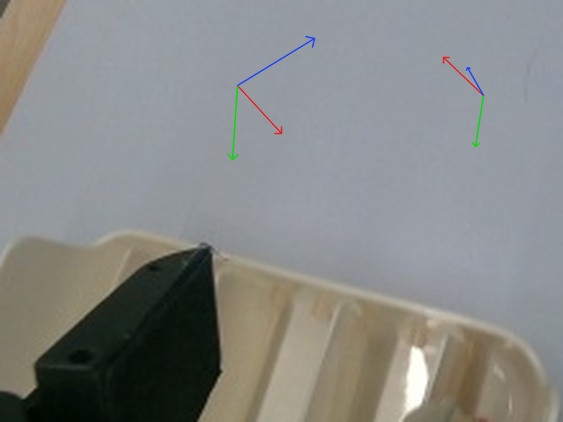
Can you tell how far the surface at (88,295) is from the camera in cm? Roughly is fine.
Roughly 29 centimetres from the viewpoint.
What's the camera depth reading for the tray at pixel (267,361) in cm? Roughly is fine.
Close to 28 centimetres.
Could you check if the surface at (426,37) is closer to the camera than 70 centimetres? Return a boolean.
True
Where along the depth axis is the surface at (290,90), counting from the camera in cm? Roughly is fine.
The surface at (290,90) sits about 34 centimetres away.
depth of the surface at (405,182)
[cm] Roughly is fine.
Roughly 29 centimetres from the viewpoint.
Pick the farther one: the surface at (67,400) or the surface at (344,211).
Probably the surface at (344,211).
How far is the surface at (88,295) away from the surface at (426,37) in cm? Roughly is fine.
Looks like 23 centimetres.
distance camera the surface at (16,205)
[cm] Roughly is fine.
It's 40 centimetres away.
